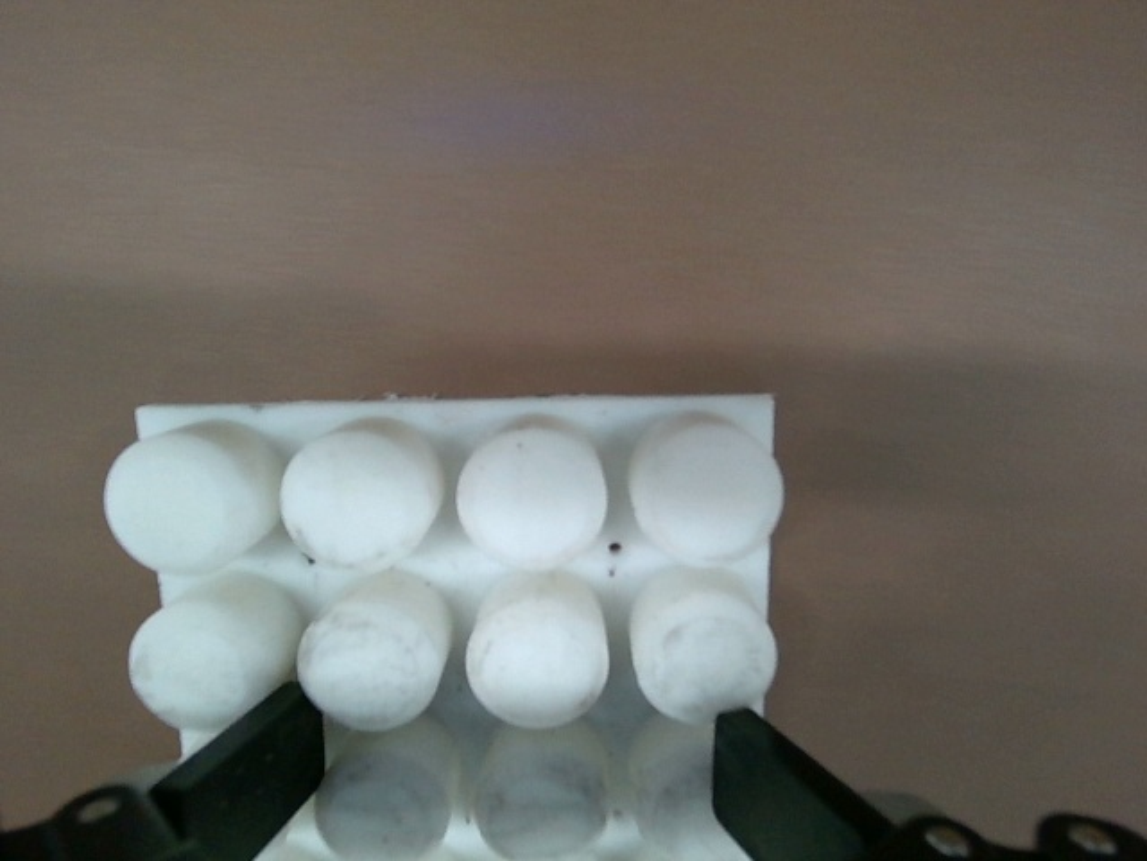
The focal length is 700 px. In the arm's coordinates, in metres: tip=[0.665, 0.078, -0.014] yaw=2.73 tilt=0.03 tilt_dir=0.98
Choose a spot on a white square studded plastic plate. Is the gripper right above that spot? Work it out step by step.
White square studded plastic plate: pixel (499, 587)
Going straight down, the gripper lands at: (532, 685)
Error right in the image ≈ -0.005 m
Error up in the image ≈ 0.033 m
Image right, in the arm's axes = (cos(yaw), sin(yaw)) = (cos(2.73), sin(2.73)) = (-0.916, 0.400)
Image up, in the arm's axes = (-sin(yaw), cos(yaw)) = (-0.400, -0.916)
Move = error right * image right + error up * image up = -0.005 * (-0.916, 0.400) + 0.033 * (-0.400, -0.916) = (-0.009, -0.032) m
Target = tip + move = (0.665, 0.078) + (-0.009, -0.032) = (0.656, 0.046) m
Length of the move = sqrt((-0.009)^2 + (-0.032)^2) = 0.033 m
Lined up (within 0.02 m)? 0.033 >= 0.02, so no
